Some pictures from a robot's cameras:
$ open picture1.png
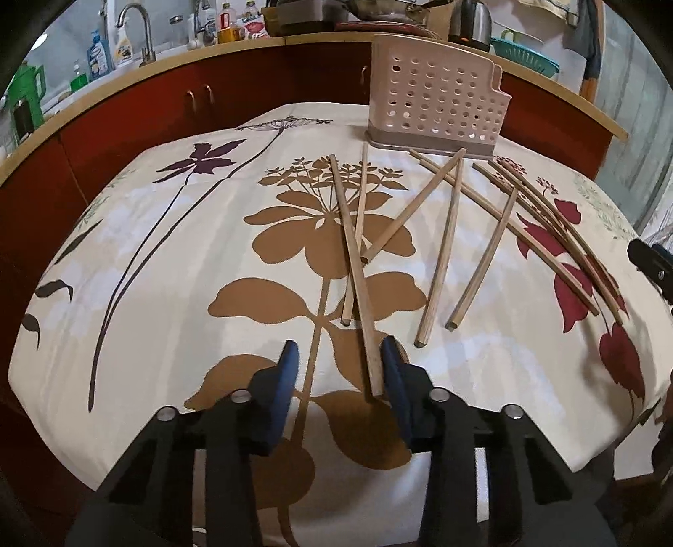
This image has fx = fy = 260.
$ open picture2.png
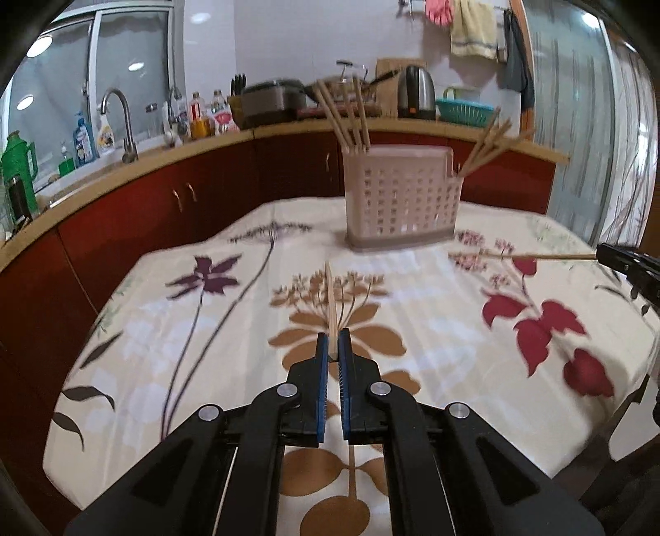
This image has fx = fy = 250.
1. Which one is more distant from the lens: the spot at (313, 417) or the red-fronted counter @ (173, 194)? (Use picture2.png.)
red-fronted counter @ (173, 194)
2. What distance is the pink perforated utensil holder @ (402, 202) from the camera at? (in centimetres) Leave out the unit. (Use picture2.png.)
33.2
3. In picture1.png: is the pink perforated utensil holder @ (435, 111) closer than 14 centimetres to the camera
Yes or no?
No
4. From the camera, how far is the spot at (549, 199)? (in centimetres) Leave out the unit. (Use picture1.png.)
24.8
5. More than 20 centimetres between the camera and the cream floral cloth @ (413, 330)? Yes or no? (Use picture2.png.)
Yes
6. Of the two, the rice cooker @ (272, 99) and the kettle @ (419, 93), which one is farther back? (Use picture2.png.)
rice cooker
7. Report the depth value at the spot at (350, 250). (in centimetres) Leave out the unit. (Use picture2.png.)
38.0
